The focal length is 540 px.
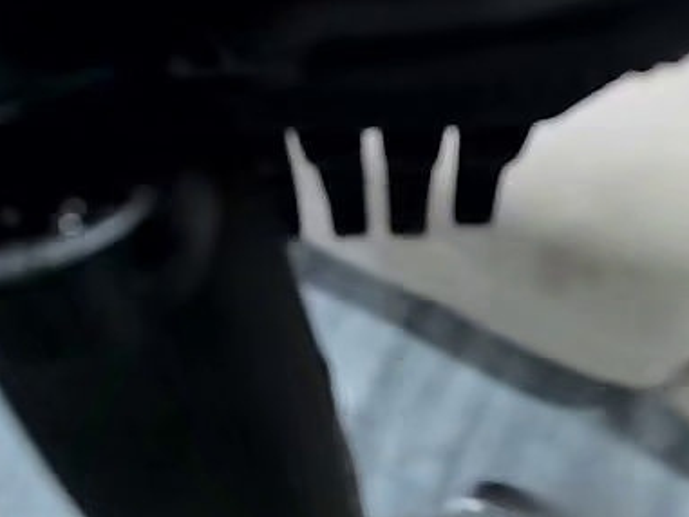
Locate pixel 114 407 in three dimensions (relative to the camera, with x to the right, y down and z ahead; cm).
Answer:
(-2.4, 1.6, 6.2)

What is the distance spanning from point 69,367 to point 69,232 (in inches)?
0.57

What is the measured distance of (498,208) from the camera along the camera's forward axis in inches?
10.16

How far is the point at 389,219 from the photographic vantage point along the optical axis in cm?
14.6

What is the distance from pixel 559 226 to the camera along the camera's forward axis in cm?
24.2

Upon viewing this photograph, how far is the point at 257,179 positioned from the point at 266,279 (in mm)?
12

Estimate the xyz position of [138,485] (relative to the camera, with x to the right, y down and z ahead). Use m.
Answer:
(-0.024, 0.026, 0.068)

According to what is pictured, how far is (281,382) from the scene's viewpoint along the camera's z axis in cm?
7.1

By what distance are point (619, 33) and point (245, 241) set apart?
0.150 ft

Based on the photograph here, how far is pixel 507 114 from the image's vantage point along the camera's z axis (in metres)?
0.065

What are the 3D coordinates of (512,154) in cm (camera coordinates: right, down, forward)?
(3.6, -2.2, 11.2)

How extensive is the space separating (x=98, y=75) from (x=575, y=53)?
4.8 centimetres

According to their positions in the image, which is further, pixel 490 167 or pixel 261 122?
pixel 490 167

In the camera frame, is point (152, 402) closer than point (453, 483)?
Yes

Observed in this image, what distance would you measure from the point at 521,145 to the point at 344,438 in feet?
0.218

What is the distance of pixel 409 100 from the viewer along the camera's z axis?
6.2 cm

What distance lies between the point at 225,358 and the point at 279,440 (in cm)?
1.6

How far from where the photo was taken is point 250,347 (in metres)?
0.066

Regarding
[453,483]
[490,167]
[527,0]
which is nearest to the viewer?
[527,0]

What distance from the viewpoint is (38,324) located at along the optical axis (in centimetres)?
5.6

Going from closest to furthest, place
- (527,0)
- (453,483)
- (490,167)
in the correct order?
(527,0) → (490,167) → (453,483)

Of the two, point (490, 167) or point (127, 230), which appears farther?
point (490, 167)

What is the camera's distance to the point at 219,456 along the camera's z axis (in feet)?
0.224
